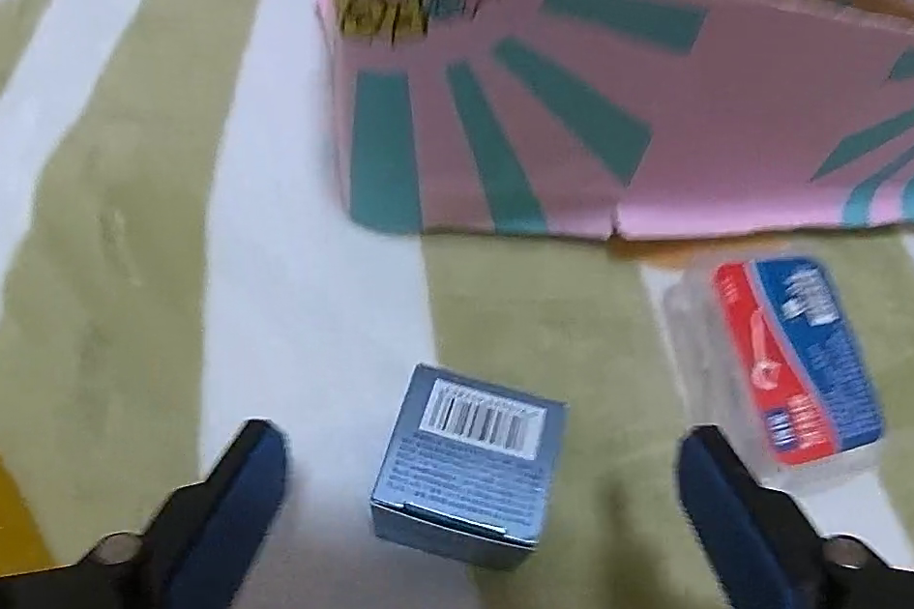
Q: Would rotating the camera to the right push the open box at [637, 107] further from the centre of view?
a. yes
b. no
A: b. no
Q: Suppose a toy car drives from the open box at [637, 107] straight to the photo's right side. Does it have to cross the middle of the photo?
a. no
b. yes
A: a. no
